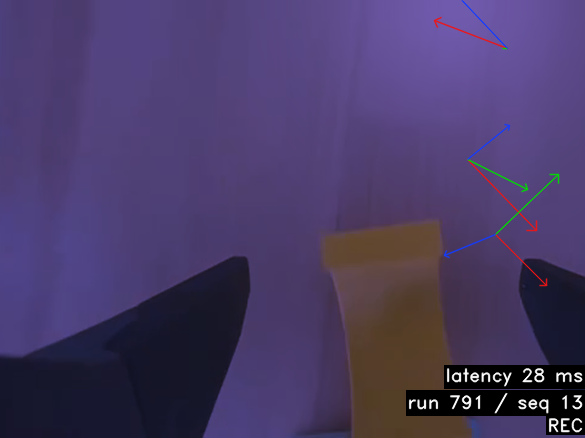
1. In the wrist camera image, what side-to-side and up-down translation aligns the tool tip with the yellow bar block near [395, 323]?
right: 0.4 centimetres / down: 1.3 centimetres
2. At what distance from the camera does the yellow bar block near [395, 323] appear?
~11.4 centimetres
